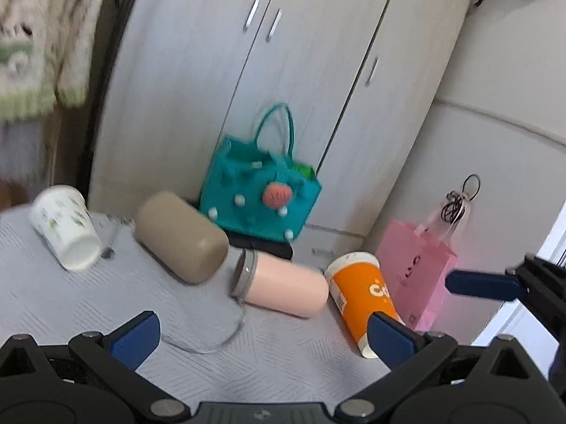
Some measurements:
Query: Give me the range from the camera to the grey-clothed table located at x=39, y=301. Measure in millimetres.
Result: 261 millimetres
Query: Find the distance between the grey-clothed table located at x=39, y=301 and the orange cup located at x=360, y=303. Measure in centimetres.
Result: 37.3 centimetres
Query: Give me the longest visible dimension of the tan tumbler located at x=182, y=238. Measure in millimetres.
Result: 122 millimetres
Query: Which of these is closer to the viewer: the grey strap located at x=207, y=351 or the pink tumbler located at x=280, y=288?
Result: the grey strap
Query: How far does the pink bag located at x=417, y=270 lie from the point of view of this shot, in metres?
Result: 0.909 metres
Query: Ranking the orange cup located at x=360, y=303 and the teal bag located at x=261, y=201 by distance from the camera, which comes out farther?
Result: the teal bag
